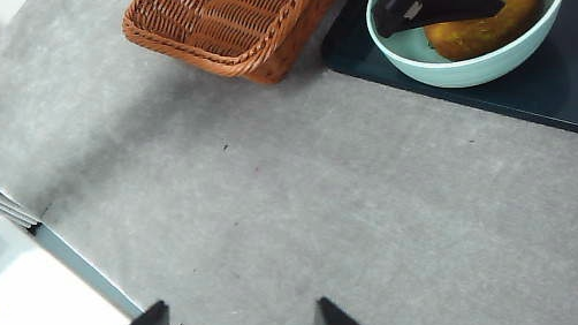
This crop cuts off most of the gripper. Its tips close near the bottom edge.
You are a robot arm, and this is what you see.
Query: how much do i slide the jaws over and up or down so they're lined up on the black tray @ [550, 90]
(Unit: cm)
Result: right 19.8 cm / up 1.2 cm
Query: Please tell me the depth of the black tray as seen from the camera. (Unit: cm)
Result: 33.3 cm
